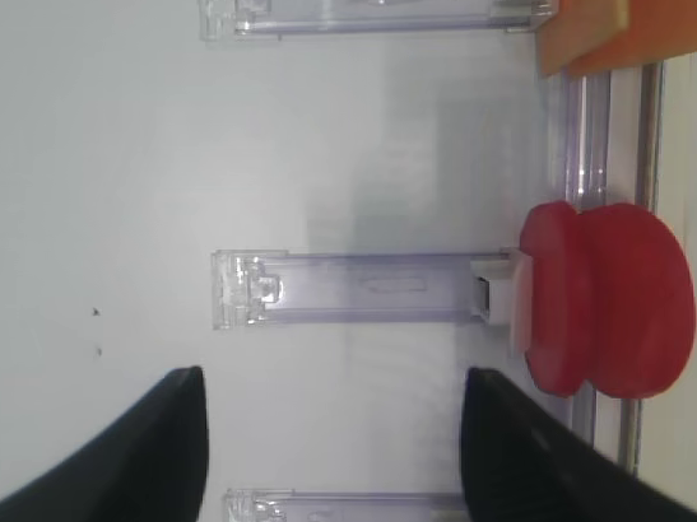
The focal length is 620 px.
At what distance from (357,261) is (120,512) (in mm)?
239

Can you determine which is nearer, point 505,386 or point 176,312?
point 505,386

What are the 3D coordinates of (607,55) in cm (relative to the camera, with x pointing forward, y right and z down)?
(24.2, 9.8, -7.9)

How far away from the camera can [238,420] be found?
32.3 centimetres

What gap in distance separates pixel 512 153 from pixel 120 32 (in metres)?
0.195

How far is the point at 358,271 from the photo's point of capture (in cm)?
31.0

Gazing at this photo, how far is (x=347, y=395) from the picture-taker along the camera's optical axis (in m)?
0.320

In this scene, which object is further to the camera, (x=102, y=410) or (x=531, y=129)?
(x=102, y=410)

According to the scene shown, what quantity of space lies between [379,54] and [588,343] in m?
0.159

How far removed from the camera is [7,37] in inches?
11.58

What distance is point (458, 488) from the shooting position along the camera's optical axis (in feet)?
1.075

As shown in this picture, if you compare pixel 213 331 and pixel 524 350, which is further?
pixel 213 331

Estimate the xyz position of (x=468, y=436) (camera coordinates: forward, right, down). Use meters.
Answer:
(0.115, 0.022, 0.032)

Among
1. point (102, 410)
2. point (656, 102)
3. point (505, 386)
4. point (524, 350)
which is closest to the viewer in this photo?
point (505, 386)

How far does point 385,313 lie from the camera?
0.313m

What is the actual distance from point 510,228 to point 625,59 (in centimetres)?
9.4

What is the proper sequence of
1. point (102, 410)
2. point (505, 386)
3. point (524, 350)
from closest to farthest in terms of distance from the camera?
point (505, 386)
point (524, 350)
point (102, 410)

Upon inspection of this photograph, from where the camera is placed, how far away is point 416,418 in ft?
1.056

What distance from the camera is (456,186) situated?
303mm

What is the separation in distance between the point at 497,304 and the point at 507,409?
17.3 cm

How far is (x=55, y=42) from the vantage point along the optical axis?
0.965 feet

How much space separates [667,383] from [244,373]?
190mm

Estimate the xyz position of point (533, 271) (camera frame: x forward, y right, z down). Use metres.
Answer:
(0.261, 0.076, 0.004)
